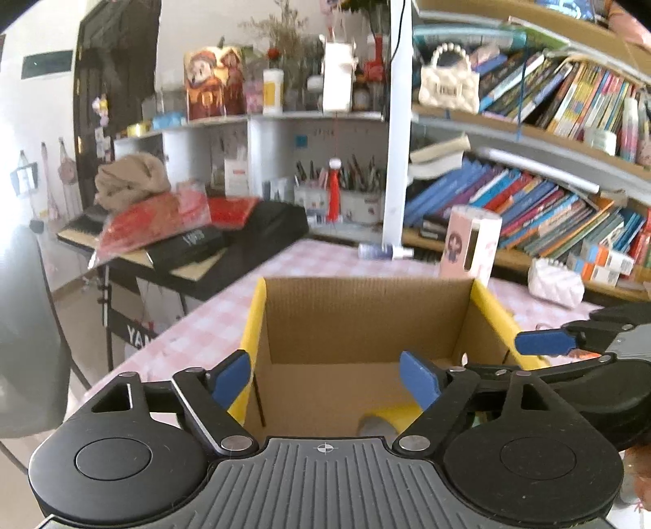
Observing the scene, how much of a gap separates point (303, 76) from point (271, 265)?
0.517 meters

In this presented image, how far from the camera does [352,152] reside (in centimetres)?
86.3

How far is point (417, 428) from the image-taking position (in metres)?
0.065

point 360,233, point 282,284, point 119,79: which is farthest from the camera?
point 119,79

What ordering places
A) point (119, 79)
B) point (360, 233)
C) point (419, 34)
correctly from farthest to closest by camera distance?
point (119, 79)
point (360, 233)
point (419, 34)

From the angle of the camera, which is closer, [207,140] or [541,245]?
[541,245]

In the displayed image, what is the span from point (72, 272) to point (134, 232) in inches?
76.20

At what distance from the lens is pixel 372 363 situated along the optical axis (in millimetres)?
353

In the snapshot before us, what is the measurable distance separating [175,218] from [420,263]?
587 millimetres

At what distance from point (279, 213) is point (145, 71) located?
1.230m

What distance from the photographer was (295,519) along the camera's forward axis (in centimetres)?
3.9

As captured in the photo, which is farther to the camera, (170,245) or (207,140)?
(207,140)

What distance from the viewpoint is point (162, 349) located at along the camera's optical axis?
356 mm

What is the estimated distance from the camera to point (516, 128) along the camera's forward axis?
44.4 cm

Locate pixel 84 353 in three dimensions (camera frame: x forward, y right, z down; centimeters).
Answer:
(124.7, -134.0, 40.0)

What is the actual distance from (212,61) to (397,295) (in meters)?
0.819

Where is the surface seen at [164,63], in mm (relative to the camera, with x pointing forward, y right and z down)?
(968, -738, -985)

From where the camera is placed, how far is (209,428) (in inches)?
2.53

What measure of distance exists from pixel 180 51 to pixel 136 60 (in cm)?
42.7

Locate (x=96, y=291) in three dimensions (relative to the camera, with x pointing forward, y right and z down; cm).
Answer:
(178.9, -172.1, 7.9)

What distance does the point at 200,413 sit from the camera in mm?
70

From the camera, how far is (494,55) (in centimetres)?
42.6

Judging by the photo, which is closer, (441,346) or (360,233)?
(441,346)
